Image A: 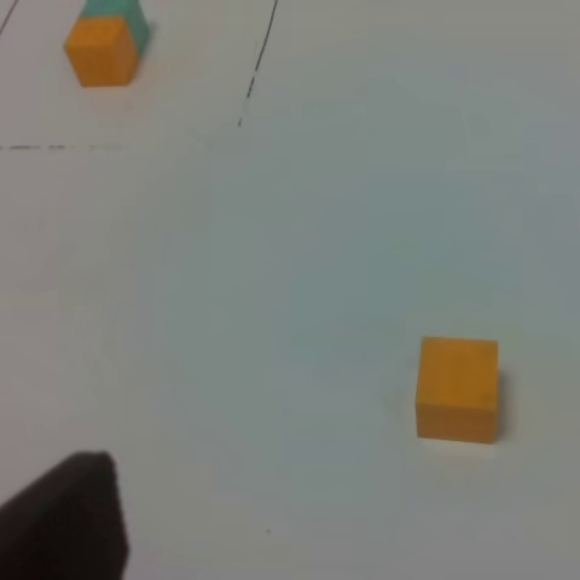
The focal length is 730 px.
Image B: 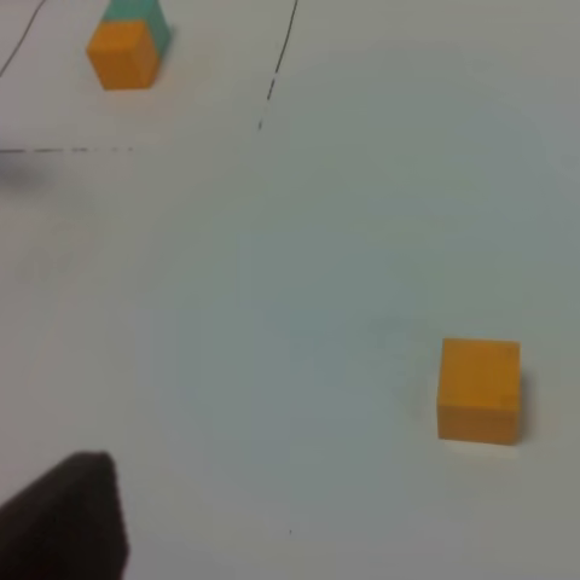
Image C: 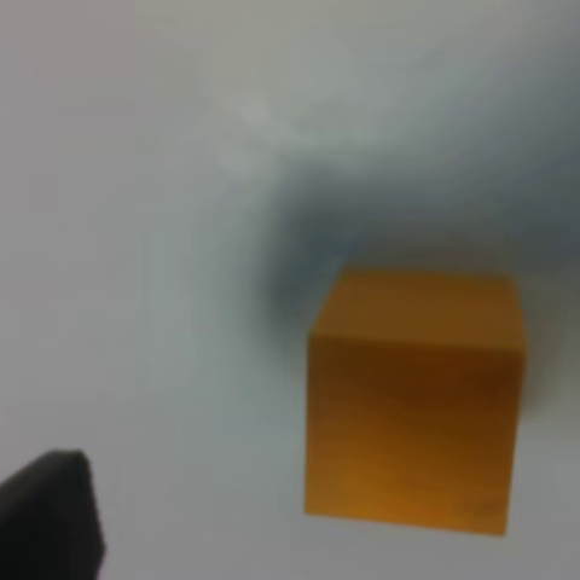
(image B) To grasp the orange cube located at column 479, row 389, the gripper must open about 4.1 centimetres.
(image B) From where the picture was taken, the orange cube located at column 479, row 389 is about 36.3 centimetres away.
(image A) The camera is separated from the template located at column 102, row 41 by 57.5 centimetres.
